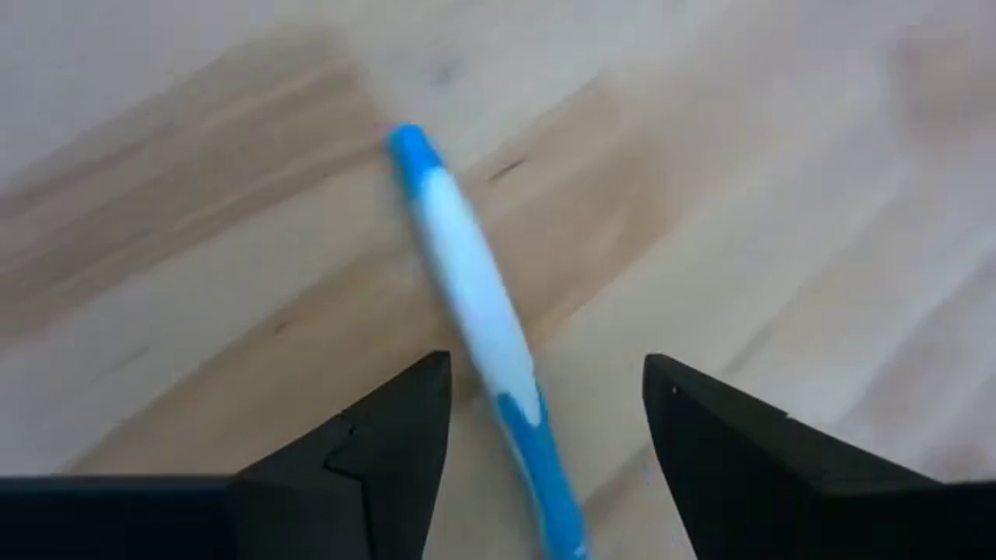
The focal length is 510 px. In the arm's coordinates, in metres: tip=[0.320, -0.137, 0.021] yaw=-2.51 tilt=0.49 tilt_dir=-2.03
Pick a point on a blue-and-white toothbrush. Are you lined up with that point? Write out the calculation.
Blue-and-white toothbrush: at (473, 318)
Spot straight below the gripper: (530, 362)
Error right in the picture ≈ -0.013 m
Error up in the picture ≈ 0.011 m
Picture right, in the arm's axes = (cos(yaw), sin(yaw)) = (cos(-2.51), sin(-2.51)) = (-0.807, -0.590)
Picture up, in the arm's axes = (-sin(yaw), cos(yaw)) = (0.590, -0.807)
Move = error right * picture right + error up * picture up = -0.013 * (-0.807, -0.590) + 0.011 * (0.590, -0.807) = (0.017, -0.001) m
Goal = tip + move = (0.320, -0.137) + (0.017, -0.001) = (0.337, -0.138) m
Length of the move = sqrt(0.017^2 + (-0.001)^2) = 0.017 m
Lined up (within 0.02 m)? 0.017 < 0.02, so yes
